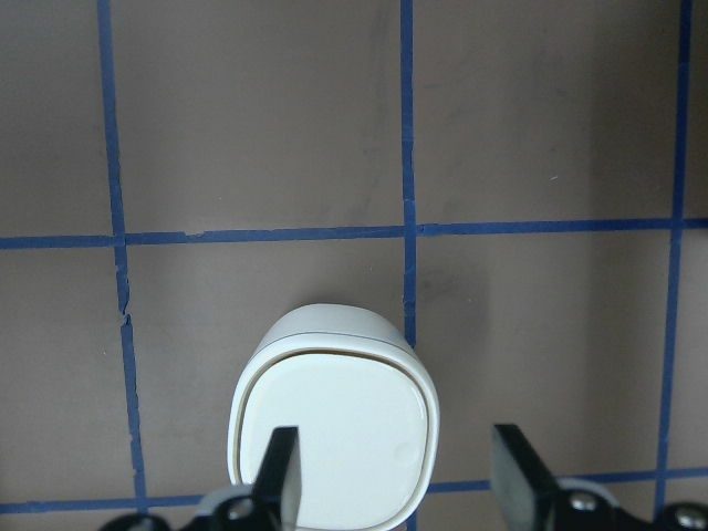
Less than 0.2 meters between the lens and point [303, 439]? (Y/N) N.
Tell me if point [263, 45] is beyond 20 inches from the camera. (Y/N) N.
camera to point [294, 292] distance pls 437 millimeters.
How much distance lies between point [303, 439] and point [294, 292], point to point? 148 millimeters.
